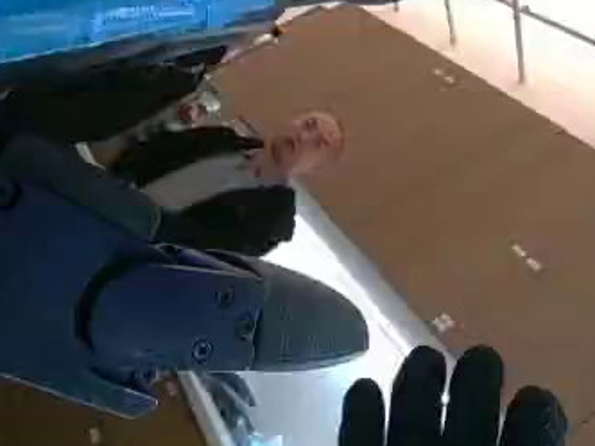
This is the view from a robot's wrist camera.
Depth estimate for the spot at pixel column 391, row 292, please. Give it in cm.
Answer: about 226.0 centimeters
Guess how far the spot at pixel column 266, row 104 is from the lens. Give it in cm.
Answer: about 317.5 centimeters
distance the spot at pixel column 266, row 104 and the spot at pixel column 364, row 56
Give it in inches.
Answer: about 19.9 inches
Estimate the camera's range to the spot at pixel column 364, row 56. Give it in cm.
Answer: about 317.8 centimeters
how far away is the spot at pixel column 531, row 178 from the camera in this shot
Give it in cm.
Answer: about 237.1 centimeters
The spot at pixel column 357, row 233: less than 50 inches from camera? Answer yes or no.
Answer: no
